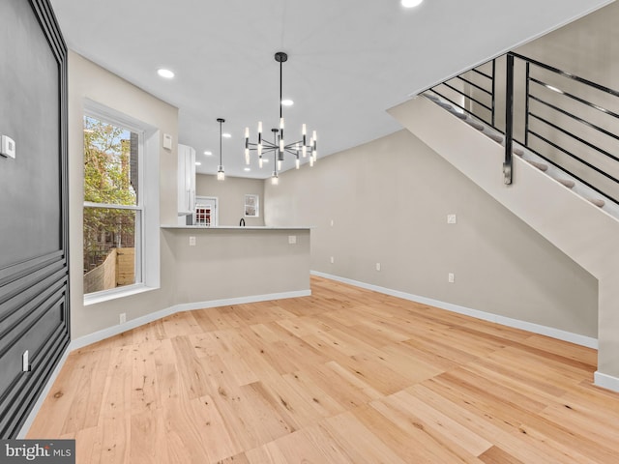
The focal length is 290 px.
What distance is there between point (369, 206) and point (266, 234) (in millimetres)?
1981

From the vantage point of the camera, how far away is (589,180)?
9.32ft

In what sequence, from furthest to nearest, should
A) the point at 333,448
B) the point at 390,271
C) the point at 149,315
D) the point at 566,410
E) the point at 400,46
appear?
the point at 390,271 → the point at 149,315 → the point at 400,46 → the point at 566,410 → the point at 333,448

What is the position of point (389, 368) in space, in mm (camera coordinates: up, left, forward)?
(-1050, -612, 2236)

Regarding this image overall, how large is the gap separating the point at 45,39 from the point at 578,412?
415 centimetres

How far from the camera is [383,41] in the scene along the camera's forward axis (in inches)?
96.7

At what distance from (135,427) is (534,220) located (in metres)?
3.22

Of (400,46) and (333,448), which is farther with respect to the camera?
(400,46)

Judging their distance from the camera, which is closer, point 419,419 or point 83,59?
point 419,419

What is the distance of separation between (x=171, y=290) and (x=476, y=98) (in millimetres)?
4634

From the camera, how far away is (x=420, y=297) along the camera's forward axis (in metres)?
4.29

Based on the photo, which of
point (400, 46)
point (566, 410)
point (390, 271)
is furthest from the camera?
point (390, 271)

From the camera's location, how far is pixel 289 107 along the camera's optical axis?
3.83 meters

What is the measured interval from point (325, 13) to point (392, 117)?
215cm

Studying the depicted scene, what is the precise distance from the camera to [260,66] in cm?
284

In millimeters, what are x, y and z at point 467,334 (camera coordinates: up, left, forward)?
(-1056, -1621, 2988)

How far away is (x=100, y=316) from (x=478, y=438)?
3.16m

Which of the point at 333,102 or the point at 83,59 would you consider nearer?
the point at 83,59

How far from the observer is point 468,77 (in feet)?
12.9

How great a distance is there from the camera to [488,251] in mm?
3502

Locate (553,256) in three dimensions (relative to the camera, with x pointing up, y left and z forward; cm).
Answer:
(-25, -246, 294)

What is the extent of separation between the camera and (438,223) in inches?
160

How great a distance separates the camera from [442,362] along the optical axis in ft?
7.74
